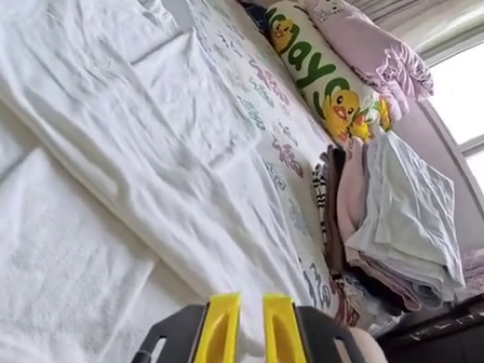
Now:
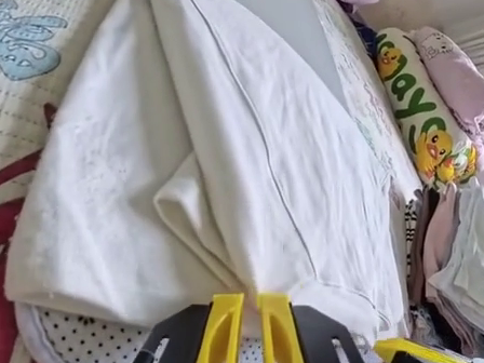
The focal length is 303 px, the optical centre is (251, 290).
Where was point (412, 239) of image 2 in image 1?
[323, 205]
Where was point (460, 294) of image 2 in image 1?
[385, 249]
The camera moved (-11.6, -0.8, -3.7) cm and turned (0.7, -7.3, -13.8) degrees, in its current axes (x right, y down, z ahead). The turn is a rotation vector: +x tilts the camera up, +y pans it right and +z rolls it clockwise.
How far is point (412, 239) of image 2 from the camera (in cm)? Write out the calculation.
Match in image 1: (323, 205)
Lens distortion: too large to triangulate
Depth by eye ~ 76.5 cm
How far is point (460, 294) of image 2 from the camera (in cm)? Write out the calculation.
Match in image 1: (385, 249)
Lens distortion: too large to triangulate
Depth by eye ~ 64.3 cm
